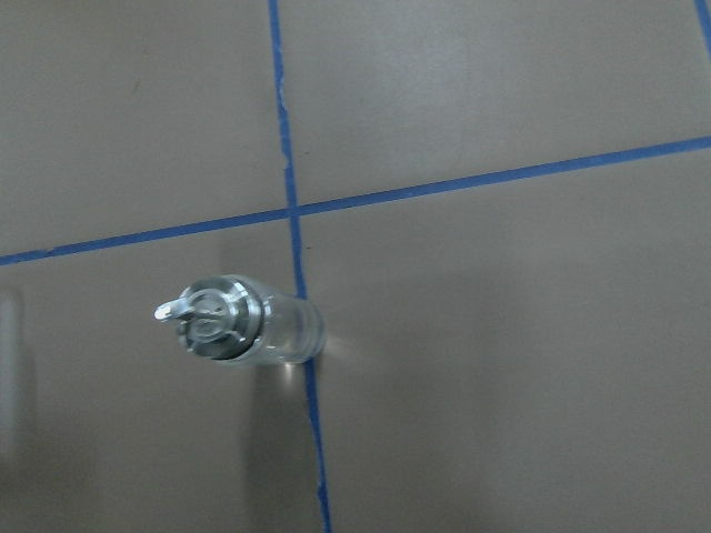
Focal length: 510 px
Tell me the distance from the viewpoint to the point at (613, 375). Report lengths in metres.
Somewhere near 0.426 metres.
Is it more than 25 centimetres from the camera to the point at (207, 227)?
Yes.
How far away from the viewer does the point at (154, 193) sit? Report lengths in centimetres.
It's roughly 52.2 centimetres from the lens.
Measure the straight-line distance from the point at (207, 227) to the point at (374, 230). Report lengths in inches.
Looks like 6.6 inches.
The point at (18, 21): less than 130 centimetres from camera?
Yes.
